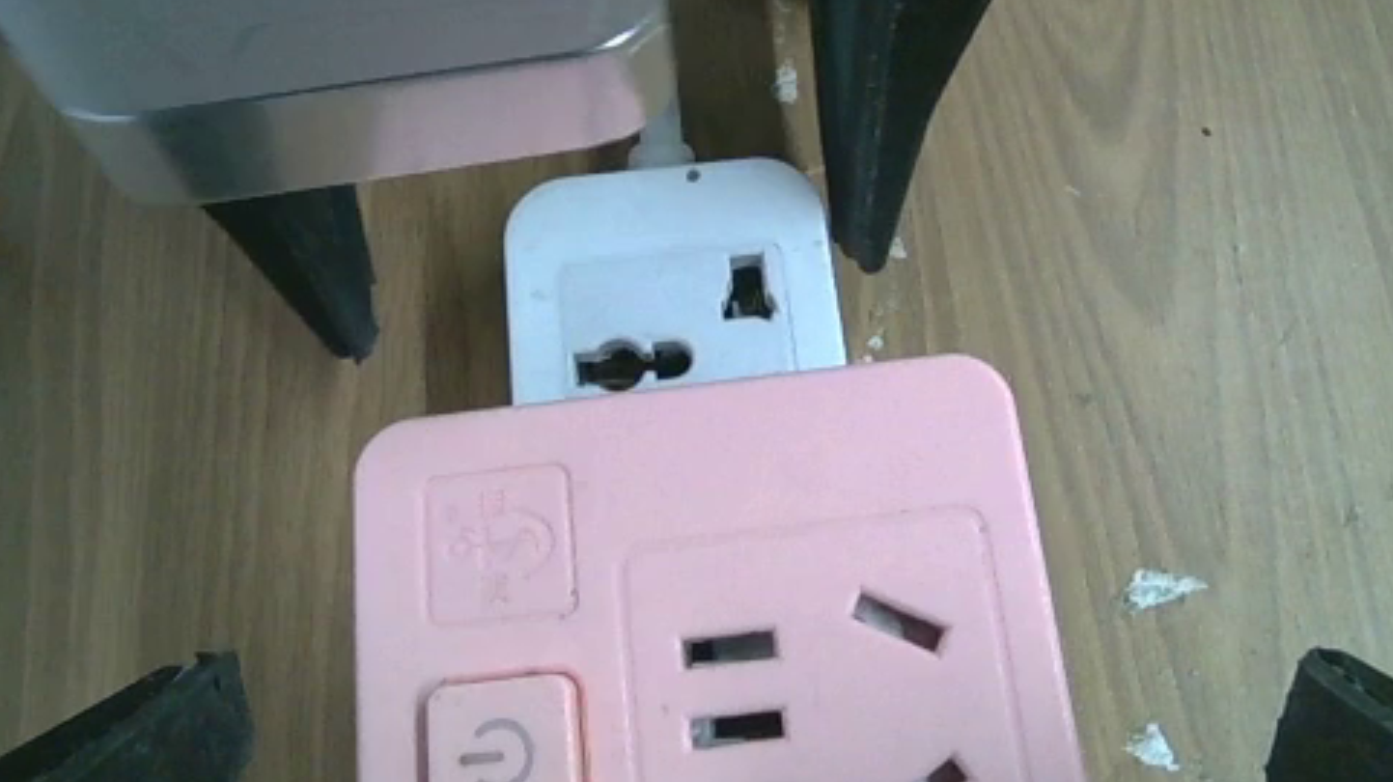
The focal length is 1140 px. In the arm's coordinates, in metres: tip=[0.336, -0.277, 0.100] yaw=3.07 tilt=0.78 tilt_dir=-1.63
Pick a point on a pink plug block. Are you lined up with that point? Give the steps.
Pink plug block: pixel (722, 690)
Going straight down, the gripper lands at: (754, 732)
Offset right in the picture ≈ -0.002 m
Offset up in the picture ≈ 0.003 m
Picture right, in the arm's axes = (cos(yaw), sin(yaw)) = (cos(3.07), sin(3.07)) = (-0.997, 0.072)
Picture up, in the arm's axes = (-sin(yaw), cos(yaw)) = (-0.072, -0.997)
Move = offset right × picture right + offset up × picture up = -0.002 × (-0.997, 0.072) + 0.003 × (-0.072, -0.997) = (0.002, -0.003) m
Goal = tip + move = (0.336, -0.277) + (0.002, -0.003) = (0.338, -0.280) m
Length of the move = √(0.002² + (-0.003)²) = 0.004 m
Lined up (within 0.02 m)? 0.004 < 0.02, so yes
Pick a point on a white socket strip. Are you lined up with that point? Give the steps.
White socket strip: pixel (673, 279)
Going straight down, the gripper lands at: (754, 732)
Offset right in the picture ≈ -0.011 m
Offset up in the picture ≈ 0.062 m
Picture right, in the arm's axes = (cos(yaw), sin(yaw)) = (cos(3.07), sin(3.07)) = (-0.997, 0.072)
Picture up, in the arm's axes = (-sin(yaw), cos(yaw)) = (-0.072, -0.997)
Move = offset right × picture right + offset up × picture up = -0.011 × (-0.997, 0.072) + 0.062 × (-0.072, -0.997) = (0.007, -0.063) m
Goal = tip + move = (0.336, -0.277) + (0.007, -0.063) = (0.343, -0.340) m
Length of the move = √(0.007² + (-0.063)²) = 0.063 m
Lined up (within 0.02 m)? 0.063 ≥ 0.02, so no
